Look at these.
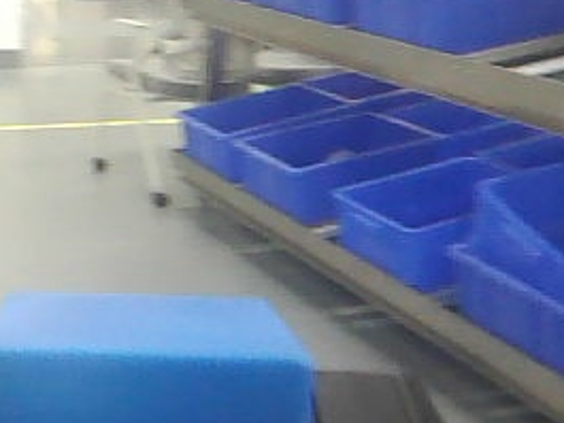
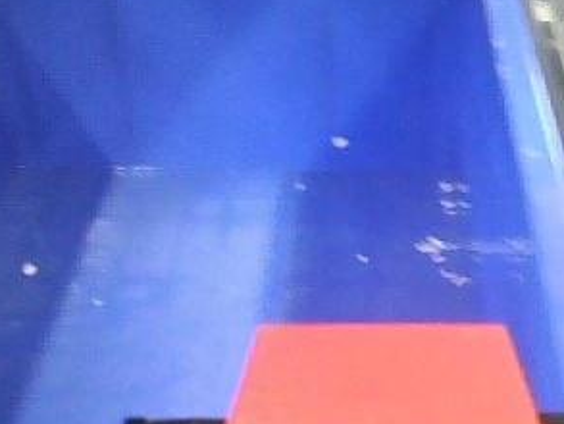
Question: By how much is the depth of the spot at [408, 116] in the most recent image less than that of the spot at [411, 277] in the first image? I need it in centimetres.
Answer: 156 centimeters

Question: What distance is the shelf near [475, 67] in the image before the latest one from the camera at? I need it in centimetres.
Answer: around 206 centimeters

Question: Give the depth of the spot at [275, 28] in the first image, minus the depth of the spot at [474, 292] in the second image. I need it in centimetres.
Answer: 204 centimeters

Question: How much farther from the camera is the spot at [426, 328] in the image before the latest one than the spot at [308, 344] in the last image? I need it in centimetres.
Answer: 210 centimeters

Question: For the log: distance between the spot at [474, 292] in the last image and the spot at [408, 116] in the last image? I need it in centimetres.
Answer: around 14 centimeters

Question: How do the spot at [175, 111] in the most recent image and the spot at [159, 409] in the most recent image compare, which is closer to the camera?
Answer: the spot at [159, 409] in the most recent image

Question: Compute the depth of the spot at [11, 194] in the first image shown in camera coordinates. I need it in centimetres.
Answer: around 329 centimeters

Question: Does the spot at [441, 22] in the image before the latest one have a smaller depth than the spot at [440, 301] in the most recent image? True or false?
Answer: false

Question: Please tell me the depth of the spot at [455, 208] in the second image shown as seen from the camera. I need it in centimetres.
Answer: around 64 centimeters

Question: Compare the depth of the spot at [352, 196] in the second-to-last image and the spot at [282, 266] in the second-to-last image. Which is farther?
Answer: the spot at [282, 266] in the second-to-last image

